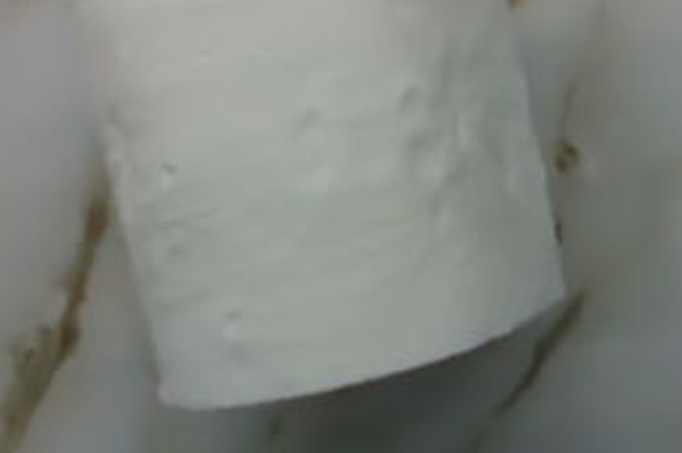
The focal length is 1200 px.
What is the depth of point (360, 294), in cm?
28.3
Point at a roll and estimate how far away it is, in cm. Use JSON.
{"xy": [334, 190], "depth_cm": 28.2}
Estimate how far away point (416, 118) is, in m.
0.289
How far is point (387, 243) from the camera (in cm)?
28.5
